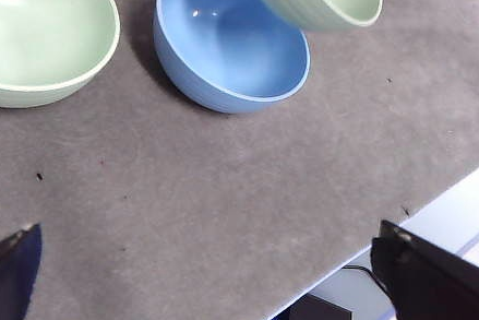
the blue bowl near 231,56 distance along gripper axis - 33.7 centimeters
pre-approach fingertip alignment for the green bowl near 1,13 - Left 15.3 centimeters, up 3.0 centimeters
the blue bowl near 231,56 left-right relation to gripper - Right
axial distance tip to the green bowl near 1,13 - 26.0 centimeters
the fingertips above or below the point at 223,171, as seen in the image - Below
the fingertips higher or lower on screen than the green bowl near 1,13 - Lower
